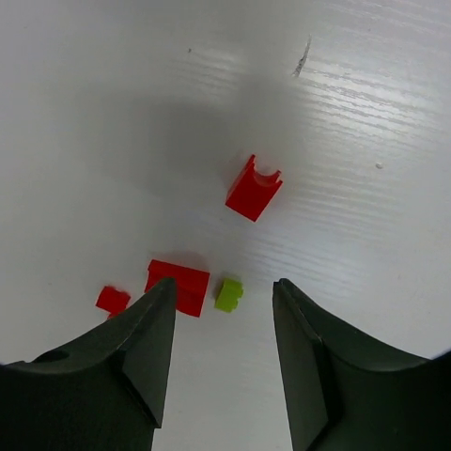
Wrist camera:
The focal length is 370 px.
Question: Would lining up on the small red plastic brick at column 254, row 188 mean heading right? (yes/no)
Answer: Yes.

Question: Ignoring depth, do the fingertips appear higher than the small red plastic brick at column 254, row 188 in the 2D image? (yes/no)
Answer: No.

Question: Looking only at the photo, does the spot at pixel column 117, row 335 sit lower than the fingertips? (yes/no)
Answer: Yes.

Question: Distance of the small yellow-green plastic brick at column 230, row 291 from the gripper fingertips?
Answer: 1.9 in.

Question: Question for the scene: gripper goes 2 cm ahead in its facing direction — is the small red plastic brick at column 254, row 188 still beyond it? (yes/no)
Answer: Yes.

